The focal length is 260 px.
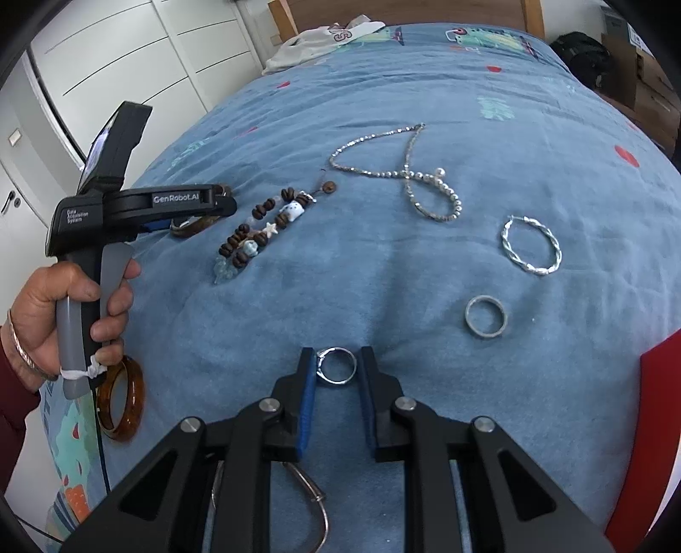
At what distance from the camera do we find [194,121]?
3.295 ft

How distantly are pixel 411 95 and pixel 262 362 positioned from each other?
360 millimetres

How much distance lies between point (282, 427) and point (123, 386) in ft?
0.58

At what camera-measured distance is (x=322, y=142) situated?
0.23 meters

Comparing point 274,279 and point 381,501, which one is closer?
point 381,501

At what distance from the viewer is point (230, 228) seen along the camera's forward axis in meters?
0.20

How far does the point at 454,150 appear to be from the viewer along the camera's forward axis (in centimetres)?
17.7

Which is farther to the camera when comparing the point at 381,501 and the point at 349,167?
the point at 349,167

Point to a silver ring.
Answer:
[337,366]

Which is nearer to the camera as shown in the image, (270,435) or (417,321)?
(270,435)

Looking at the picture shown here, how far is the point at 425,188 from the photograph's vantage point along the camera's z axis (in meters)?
0.16

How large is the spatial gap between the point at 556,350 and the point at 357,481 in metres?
0.10

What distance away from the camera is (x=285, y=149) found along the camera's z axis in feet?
0.81

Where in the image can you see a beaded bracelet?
(264, 232)

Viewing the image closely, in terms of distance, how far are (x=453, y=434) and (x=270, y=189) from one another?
8.36 inches

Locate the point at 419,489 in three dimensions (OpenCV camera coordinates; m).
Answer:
(0.018, 0.044, 0.042)

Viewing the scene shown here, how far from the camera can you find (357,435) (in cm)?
9.6

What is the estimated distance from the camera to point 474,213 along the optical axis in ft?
0.45

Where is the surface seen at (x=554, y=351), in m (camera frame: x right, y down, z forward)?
(0.097, 0.029, 0.083)
